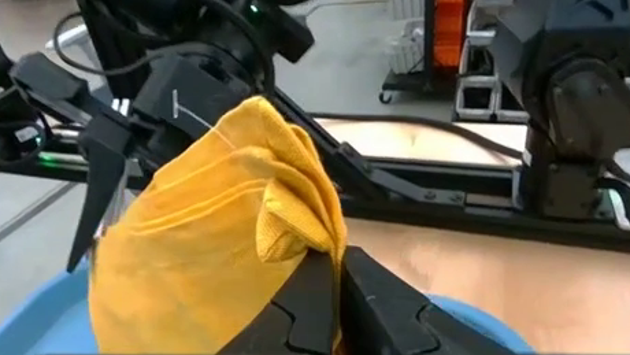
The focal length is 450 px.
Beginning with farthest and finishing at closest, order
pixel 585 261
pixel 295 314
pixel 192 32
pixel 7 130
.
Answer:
pixel 7 130
pixel 585 261
pixel 192 32
pixel 295 314

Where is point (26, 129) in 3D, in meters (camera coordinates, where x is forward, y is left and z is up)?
(0.529, 0.360, 0.060)

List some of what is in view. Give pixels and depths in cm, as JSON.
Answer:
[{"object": "yellow-orange napkin", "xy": [215, 233], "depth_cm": 12.0}]

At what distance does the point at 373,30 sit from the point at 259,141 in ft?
12.448

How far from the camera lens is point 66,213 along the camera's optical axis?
1.953 metres

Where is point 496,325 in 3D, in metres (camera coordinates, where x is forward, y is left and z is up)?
(0.255, -0.102, -0.084)

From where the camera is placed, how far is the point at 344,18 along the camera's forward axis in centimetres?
415.1

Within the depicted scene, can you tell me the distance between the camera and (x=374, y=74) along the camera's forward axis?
2858mm

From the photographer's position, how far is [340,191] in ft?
1.252

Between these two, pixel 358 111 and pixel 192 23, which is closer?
pixel 192 23

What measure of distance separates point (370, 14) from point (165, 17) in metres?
4.094

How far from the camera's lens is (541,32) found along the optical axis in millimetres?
260

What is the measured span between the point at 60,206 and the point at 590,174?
2.200 metres

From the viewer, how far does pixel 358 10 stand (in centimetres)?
432.1

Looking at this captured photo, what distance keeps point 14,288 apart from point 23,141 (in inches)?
54.07

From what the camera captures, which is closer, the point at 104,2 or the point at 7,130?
the point at 104,2

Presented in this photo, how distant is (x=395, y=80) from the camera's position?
97.96 inches

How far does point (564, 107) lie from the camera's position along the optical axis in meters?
0.275
